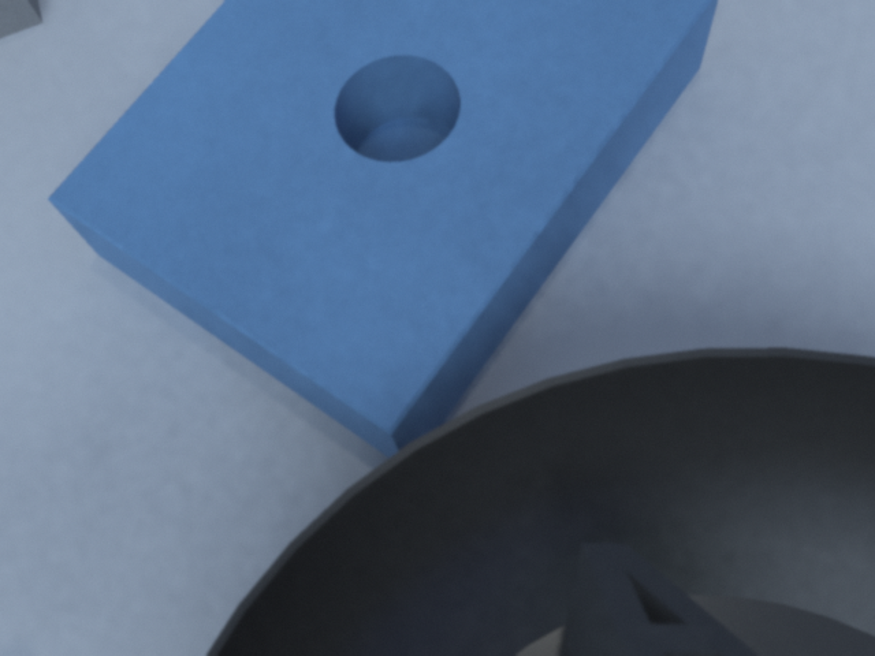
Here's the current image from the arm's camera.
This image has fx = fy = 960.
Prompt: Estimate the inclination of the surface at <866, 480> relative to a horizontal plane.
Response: about 47 degrees

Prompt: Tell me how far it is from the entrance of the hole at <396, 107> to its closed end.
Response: about 1.6 cm

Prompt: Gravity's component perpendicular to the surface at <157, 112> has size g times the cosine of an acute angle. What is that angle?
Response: about 0 degrees

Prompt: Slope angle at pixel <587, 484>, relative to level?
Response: about 47 degrees

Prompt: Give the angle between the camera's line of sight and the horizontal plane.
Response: about 67 degrees

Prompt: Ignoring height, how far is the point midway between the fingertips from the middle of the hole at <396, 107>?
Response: about 7.1 cm

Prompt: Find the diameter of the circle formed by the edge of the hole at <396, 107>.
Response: about 1.9 cm

